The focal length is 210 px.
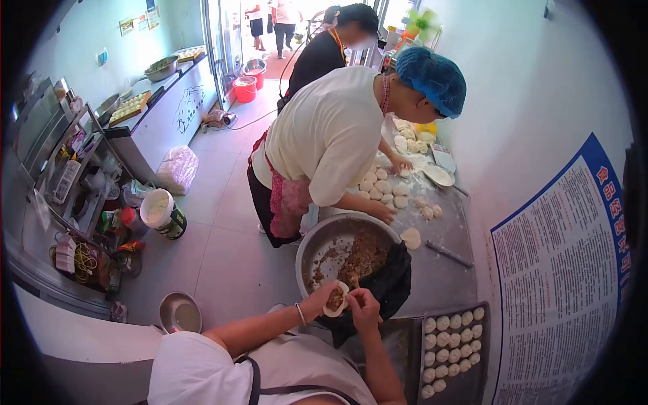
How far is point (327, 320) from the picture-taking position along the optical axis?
1.743 ft

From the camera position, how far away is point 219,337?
29.9 centimetres

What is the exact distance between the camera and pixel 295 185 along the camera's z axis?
2.291ft

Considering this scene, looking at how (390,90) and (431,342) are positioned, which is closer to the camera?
(390,90)

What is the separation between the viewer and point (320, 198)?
0.628 meters

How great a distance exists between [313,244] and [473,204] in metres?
0.861

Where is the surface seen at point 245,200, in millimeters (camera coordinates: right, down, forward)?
(-636, 23, 1684)

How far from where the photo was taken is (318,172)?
59.2cm

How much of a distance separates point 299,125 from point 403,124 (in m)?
0.943

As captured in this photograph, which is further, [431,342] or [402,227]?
[402,227]

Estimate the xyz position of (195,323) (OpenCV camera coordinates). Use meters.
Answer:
(-0.843, 0.845, 1.026)

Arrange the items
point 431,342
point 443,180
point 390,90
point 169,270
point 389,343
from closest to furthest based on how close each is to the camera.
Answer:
point 390,90 → point 431,342 → point 389,343 → point 443,180 → point 169,270

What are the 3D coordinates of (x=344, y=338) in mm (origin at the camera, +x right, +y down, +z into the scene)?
(72, 427, 529)

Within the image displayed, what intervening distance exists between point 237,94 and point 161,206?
1.665 metres

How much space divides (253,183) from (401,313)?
2.638 ft

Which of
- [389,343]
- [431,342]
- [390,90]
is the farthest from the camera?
[389,343]

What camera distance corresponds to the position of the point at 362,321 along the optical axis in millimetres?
411

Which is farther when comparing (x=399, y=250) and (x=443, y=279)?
(x=443, y=279)

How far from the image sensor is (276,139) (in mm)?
633

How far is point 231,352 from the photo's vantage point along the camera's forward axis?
0.311 metres

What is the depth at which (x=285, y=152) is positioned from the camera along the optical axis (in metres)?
0.617

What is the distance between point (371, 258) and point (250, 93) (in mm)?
2383

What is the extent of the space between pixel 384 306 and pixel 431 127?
1106 millimetres
